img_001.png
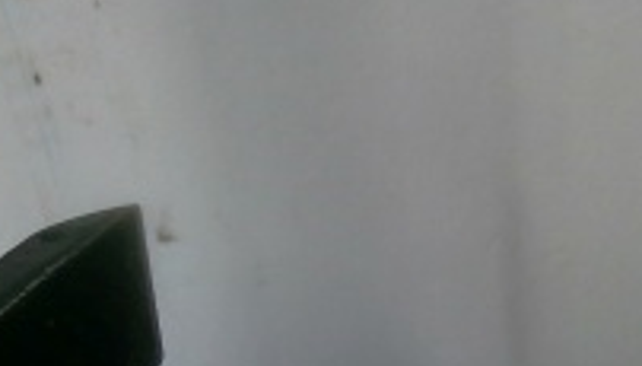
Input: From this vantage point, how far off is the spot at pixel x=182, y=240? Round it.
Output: Estimated at 29 cm.
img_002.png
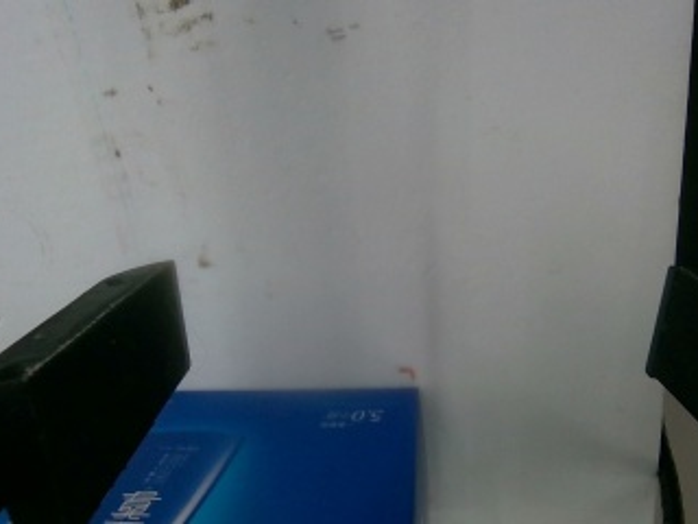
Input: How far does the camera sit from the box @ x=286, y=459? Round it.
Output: 24 cm or so.
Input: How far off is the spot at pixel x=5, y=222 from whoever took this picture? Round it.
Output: Roughly 29 cm from the viewpoint.
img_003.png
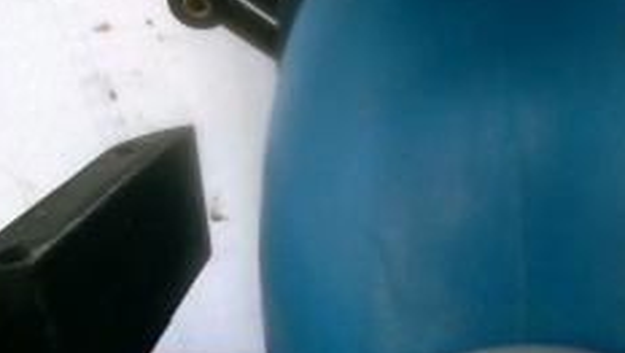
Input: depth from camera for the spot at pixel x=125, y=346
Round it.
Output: About 9 cm from the camera.
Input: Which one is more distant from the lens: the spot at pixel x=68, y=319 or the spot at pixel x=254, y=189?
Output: The spot at pixel x=254, y=189 is deeper.
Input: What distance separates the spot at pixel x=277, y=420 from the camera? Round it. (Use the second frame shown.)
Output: Roughly 27 cm from the viewpoint.
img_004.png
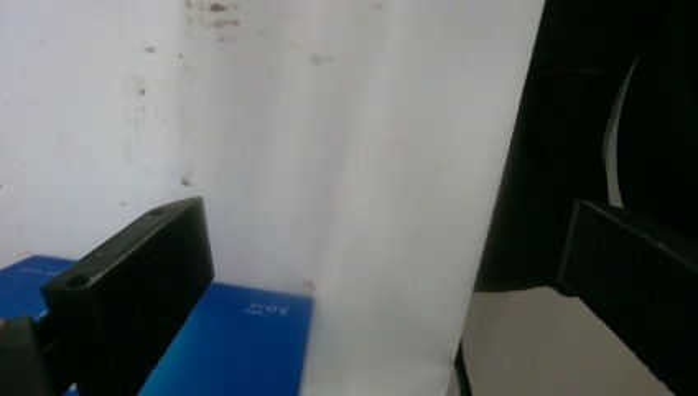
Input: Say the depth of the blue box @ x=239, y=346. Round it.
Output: I'd say 24 cm.
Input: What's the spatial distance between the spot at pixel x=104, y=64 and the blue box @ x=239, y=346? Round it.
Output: Estimated: 23 cm.
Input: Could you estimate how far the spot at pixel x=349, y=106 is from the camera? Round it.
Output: Looks like 28 cm.
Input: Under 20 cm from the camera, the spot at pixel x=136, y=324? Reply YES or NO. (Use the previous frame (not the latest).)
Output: YES.
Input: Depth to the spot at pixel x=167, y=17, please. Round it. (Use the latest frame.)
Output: Depth: 26 cm.
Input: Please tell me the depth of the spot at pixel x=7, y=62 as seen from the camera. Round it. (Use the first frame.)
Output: The depth is 28 cm.
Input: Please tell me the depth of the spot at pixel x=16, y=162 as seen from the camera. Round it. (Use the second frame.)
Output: 28 cm, roughly.
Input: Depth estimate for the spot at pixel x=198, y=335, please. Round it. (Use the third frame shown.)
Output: Somewhere near 34 cm.
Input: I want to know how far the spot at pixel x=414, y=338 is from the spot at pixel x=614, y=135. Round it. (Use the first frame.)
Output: approx 11 cm
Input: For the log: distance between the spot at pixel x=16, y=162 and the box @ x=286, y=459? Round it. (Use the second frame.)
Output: Looks like 23 cm.
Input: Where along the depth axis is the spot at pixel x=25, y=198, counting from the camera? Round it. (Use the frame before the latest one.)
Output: I'd say 33 cm.
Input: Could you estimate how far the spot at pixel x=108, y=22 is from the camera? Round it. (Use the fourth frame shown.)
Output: 26 cm, roughly.
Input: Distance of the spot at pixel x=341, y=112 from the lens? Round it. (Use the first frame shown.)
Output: 26 cm from the camera.
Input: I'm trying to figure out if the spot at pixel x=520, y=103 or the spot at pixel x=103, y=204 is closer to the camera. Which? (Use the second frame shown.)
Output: The spot at pixel x=520, y=103 is the nearer one.
